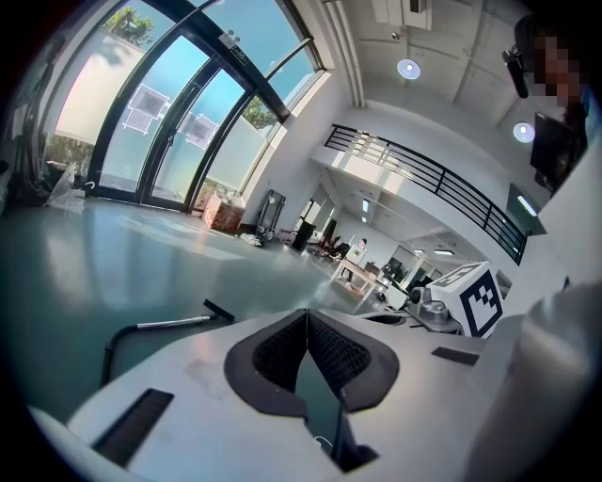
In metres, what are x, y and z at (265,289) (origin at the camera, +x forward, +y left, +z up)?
(1.587, 0.438, -0.560)

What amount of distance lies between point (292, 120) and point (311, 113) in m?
0.623

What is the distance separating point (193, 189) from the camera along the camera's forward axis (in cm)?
199.0

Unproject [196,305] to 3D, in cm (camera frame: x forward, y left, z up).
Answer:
(87.6, 81.1, -48.4)

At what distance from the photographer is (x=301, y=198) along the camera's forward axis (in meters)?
4.411

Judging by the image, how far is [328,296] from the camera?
2327 millimetres

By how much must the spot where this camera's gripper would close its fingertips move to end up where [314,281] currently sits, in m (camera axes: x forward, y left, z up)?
(2.549, -0.209, -0.701)

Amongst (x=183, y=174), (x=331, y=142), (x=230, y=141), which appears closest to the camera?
(x=183, y=174)

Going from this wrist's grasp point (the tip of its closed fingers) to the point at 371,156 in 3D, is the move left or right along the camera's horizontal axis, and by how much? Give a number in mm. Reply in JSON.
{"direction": "right", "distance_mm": 1719}

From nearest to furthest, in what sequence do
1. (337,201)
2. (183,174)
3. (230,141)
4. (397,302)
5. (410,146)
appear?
(183,174), (230,141), (410,146), (397,302), (337,201)

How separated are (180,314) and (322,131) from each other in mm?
4555

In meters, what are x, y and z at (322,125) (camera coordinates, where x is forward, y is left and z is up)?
(3.164, -0.502, 3.094)

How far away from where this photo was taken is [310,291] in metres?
2.159

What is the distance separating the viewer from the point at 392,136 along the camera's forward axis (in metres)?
2.829

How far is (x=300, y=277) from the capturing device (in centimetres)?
247.2

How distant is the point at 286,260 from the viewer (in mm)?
2856

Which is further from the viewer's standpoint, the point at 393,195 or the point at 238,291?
the point at 393,195

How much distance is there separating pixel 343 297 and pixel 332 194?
15.661ft

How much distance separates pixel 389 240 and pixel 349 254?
13.522ft

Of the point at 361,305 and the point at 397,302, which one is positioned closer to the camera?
the point at 361,305

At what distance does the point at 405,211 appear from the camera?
369.9 centimetres

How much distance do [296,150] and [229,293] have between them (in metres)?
3.308

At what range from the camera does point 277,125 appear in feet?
8.432

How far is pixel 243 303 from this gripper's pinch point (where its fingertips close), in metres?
1.320

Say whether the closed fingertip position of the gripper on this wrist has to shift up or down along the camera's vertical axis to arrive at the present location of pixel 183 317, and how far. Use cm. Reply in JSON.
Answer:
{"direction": "down", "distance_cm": 46.2}

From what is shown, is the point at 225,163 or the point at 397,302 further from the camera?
the point at 397,302

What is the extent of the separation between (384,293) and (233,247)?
233.99 inches
